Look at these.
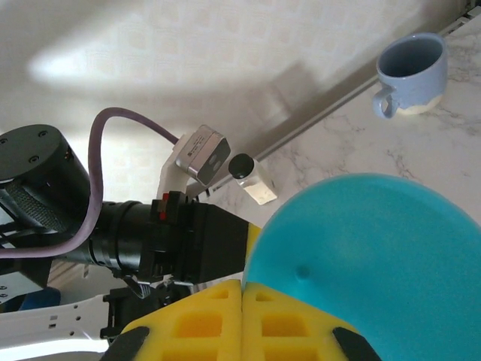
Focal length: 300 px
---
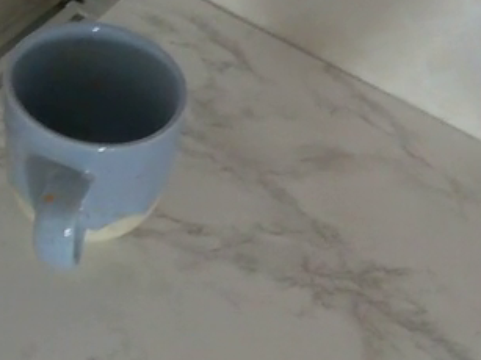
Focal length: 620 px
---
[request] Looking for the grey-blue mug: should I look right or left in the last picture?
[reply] Left.
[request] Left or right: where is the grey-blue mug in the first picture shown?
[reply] Right.
